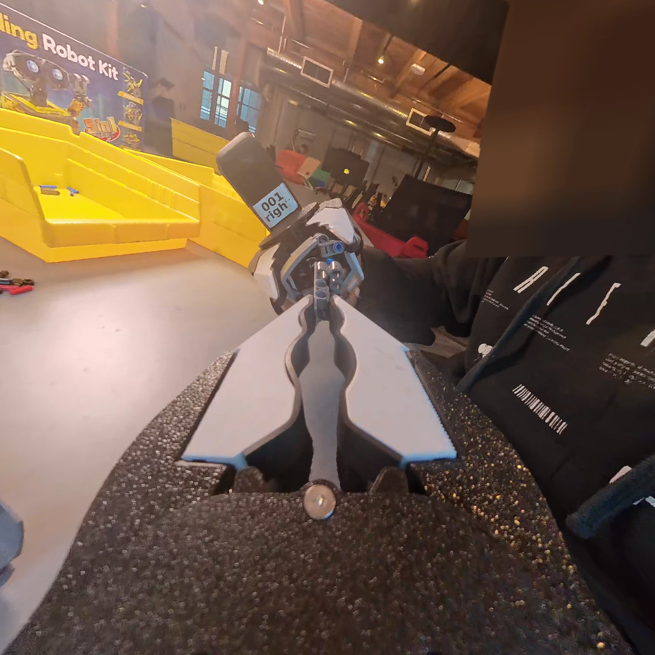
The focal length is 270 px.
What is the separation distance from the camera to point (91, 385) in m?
0.196

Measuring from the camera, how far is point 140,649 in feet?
0.120

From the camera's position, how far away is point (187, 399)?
0.078 metres

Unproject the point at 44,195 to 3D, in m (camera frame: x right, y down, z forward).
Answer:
(-0.449, -0.209, 0.436)

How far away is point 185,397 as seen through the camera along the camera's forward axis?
0.078 metres

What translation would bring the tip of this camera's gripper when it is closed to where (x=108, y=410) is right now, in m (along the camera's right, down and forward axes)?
(-0.148, 0.070, 0.033)

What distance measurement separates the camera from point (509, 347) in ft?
0.784

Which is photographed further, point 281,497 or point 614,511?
point 614,511

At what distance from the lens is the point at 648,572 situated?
0.135 meters

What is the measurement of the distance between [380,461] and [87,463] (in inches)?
7.01

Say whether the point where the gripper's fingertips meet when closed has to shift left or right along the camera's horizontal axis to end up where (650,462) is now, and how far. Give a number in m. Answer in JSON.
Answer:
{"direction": "right", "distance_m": 0.160}

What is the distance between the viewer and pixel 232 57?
415.0 centimetres

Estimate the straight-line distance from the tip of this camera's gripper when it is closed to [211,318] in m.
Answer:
0.211

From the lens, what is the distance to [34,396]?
17.6 cm

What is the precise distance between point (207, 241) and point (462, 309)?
431 millimetres

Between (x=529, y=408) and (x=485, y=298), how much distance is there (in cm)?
12.6

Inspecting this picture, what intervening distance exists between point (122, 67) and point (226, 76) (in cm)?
511.2

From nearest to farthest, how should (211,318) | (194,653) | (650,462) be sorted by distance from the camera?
(194,653) → (650,462) → (211,318)

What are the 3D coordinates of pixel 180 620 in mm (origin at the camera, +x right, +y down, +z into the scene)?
(-21, 42, 39)

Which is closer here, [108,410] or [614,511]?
[614,511]

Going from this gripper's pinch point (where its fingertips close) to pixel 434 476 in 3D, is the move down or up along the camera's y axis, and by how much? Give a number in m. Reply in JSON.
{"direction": "down", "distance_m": 0.047}

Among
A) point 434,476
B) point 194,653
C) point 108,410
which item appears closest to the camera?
point 194,653

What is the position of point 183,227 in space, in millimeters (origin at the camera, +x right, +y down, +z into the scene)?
(-215, -149, 410)

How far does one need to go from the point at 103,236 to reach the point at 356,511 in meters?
0.395

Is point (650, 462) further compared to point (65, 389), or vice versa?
point (65, 389)

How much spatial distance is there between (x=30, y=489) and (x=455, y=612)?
198mm

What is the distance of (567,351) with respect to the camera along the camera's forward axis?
0.640ft
